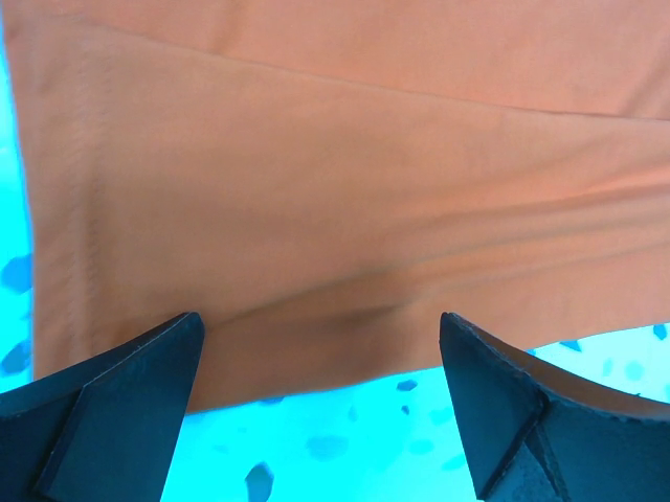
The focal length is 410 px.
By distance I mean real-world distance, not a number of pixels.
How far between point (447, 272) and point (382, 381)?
0.186 feet

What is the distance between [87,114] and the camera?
0.438 ft

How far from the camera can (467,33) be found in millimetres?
163

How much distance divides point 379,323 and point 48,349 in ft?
0.410

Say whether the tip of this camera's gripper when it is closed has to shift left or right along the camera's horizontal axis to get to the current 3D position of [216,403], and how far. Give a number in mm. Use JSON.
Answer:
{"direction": "left", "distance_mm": 42}

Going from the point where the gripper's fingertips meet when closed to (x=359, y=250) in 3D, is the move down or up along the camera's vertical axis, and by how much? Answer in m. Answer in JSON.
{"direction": "up", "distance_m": 0.026}

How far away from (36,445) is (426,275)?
14.4cm

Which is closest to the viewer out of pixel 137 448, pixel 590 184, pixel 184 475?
pixel 137 448

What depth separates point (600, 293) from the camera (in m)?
0.208

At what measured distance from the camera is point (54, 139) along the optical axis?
132 millimetres

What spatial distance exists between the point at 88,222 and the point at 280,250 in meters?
0.067

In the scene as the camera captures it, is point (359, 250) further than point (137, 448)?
Yes

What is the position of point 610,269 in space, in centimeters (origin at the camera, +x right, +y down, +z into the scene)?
(13.8, 0.8, 20.7)

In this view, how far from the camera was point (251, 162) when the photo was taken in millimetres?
150

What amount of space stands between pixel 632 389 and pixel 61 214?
0.289 m

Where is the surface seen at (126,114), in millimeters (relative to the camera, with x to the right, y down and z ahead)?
(-73, -47, 137)

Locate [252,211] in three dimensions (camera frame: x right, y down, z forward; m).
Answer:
(-0.033, -0.016, 0.154)

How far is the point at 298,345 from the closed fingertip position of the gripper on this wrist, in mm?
25

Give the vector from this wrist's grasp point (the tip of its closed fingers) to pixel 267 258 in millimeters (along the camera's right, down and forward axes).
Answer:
(-21, -23, 10)

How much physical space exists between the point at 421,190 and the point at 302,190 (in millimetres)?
50

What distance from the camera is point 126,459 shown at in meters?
0.094

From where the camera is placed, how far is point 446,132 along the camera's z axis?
16.8cm

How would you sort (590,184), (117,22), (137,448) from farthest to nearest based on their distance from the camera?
(590,184), (117,22), (137,448)

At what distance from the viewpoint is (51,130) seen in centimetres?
13.2

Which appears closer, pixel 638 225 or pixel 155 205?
pixel 155 205

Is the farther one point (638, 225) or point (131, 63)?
point (638, 225)

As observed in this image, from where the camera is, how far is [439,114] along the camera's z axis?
16.6 centimetres
